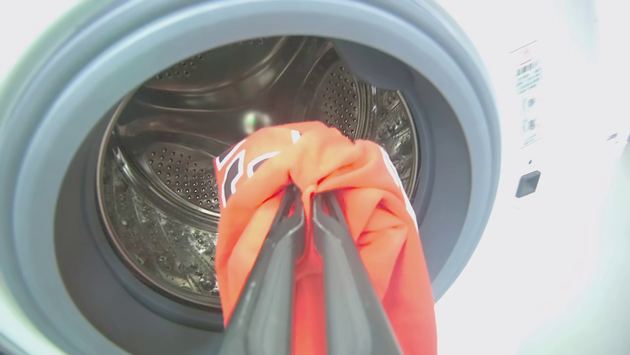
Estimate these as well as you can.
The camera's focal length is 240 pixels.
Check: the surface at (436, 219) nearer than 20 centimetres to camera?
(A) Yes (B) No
B
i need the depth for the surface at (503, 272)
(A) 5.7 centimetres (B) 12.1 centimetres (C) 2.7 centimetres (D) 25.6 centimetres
D
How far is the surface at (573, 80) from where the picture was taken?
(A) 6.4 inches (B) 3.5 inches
A
